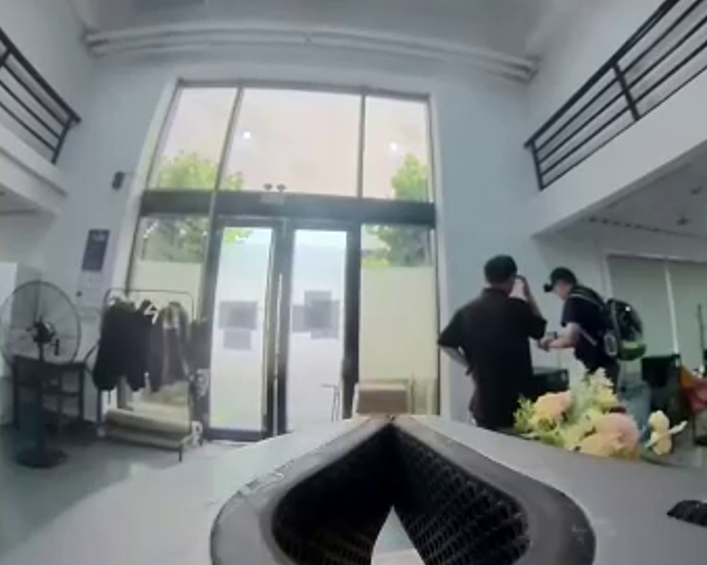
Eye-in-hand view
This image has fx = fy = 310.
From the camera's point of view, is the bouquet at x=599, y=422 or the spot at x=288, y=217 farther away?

Seen from the camera, of the spot at x=288, y=217 and the bouquet at x=599, y=422 the further one is the spot at x=288, y=217.

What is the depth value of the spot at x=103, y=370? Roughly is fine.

Judging by eye, the spot at x=103, y=370 is 2.5 metres from the camera.

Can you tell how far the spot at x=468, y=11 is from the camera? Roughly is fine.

The spot at x=468, y=11 is at a depth of 3.3 metres.

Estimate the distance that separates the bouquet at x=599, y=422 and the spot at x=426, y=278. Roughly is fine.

A string stretched from the bouquet at x=599, y=422 to the spot at x=426, y=278 would measure 3.1 metres.

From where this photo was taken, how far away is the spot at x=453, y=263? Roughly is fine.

Judging by eye, the spot at x=453, y=263 is 3.2 metres from the camera.

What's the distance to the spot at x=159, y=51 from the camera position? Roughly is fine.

The spot at x=159, y=51 appears at a camera distance of 3.0 metres.

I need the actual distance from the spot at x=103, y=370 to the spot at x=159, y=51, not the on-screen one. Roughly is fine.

Between the spot at x=103, y=370 and the spot at x=159, y=51, the distance is 3.7 metres.

